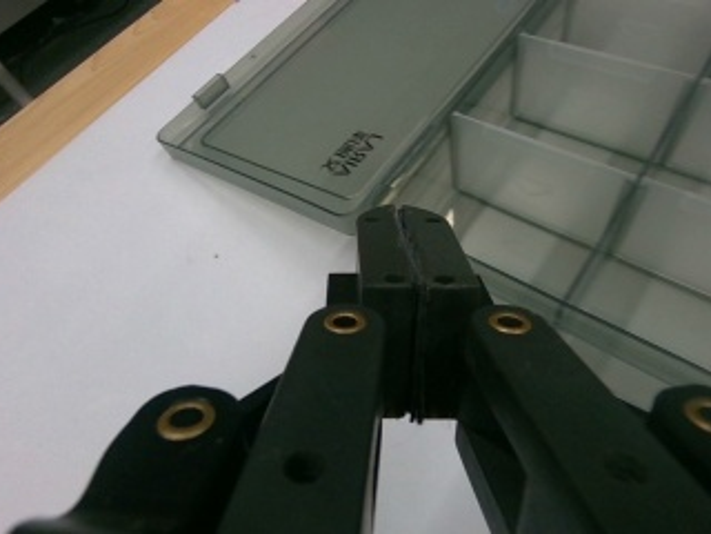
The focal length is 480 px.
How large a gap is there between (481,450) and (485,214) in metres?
0.129

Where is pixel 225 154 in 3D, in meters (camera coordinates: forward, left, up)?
(0.236, 0.063, 0.055)

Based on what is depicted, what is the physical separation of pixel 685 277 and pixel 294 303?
13.8 centimetres

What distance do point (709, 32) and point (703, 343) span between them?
0.396 ft

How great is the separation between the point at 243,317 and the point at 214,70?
0.167m

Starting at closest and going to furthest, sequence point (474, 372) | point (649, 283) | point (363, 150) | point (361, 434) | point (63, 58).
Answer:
point (361, 434) < point (474, 372) < point (649, 283) < point (363, 150) < point (63, 58)

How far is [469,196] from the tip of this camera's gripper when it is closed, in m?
0.097

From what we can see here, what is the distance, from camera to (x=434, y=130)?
0.165 meters

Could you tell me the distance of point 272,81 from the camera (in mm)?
264

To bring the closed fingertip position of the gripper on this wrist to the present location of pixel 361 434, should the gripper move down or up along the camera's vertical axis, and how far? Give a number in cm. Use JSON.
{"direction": "down", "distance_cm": 1.7}

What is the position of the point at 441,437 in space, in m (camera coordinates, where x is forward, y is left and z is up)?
(0.154, -0.028, -0.055)

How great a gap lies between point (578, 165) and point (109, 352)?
0.614 feet

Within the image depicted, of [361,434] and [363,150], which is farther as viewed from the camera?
[363,150]

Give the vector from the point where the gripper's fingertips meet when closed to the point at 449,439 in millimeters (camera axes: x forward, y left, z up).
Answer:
(42, -18, -53)

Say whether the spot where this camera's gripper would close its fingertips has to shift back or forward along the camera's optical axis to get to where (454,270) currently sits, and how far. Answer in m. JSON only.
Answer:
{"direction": "back", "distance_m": 0.022}

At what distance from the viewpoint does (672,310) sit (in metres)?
0.159

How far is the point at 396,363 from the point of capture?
8.7cm

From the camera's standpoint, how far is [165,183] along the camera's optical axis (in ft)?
0.788

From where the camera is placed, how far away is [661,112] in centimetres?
16.9

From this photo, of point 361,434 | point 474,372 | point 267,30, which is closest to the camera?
point 361,434

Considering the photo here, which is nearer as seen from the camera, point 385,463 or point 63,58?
point 385,463

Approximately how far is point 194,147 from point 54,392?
0.128m

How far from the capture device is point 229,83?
0.269 metres

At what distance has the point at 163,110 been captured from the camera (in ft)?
0.891

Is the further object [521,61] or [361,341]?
[521,61]

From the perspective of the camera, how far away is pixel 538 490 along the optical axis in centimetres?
5.6

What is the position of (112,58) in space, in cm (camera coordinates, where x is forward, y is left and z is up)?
(34.9, 17.5, 15.0)
